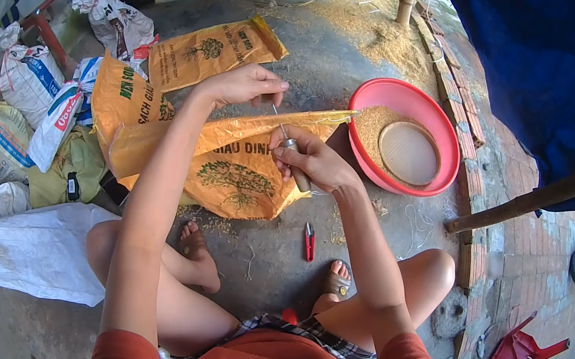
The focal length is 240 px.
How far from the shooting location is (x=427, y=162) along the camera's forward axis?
82.9 cm

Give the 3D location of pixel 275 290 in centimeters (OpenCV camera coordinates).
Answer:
(-3.4, 33.0, 65.0)

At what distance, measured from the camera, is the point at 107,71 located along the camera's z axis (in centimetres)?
39.2

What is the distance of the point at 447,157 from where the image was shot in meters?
0.766

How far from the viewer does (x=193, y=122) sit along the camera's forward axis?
0.891 feet

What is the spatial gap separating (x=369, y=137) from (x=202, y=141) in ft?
2.174

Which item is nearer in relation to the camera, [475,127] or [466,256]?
[466,256]

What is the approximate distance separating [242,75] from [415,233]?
30.73 inches

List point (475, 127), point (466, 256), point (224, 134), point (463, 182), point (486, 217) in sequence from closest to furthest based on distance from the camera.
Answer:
point (224, 134) → point (486, 217) → point (466, 256) → point (463, 182) → point (475, 127)

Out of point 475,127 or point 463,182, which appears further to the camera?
point 475,127

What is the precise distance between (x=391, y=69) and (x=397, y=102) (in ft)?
0.964

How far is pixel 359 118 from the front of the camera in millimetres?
839

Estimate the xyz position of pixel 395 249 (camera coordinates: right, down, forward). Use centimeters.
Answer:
(37.6, 23.7, 73.4)

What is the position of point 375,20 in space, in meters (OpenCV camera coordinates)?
(0.585, -1.037, 1.217)

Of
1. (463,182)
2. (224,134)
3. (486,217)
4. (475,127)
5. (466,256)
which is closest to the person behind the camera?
(224,134)

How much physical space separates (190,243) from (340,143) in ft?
1.987

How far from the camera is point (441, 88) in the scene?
38.87 inches

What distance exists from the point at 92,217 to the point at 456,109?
5.205 feet

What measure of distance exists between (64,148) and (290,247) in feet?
3.139

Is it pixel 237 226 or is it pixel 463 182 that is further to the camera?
pixel 463 182

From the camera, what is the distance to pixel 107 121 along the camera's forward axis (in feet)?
1.169

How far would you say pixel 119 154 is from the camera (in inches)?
12.51

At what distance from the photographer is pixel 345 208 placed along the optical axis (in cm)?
32.9
